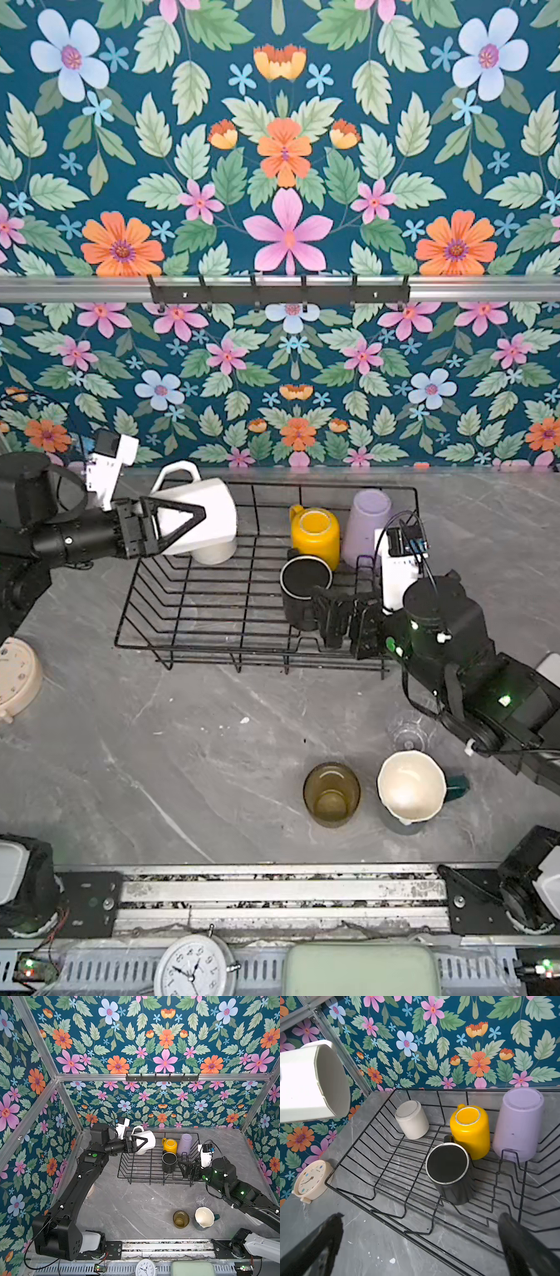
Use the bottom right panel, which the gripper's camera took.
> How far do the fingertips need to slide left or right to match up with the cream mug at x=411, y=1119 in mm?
It's 13mm to the left.
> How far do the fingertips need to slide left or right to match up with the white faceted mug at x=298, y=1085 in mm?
It's 124mm to the left.
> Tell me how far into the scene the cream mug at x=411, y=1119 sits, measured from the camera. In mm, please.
Approximately 429mm.
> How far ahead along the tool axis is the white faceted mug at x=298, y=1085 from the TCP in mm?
About 106mm.
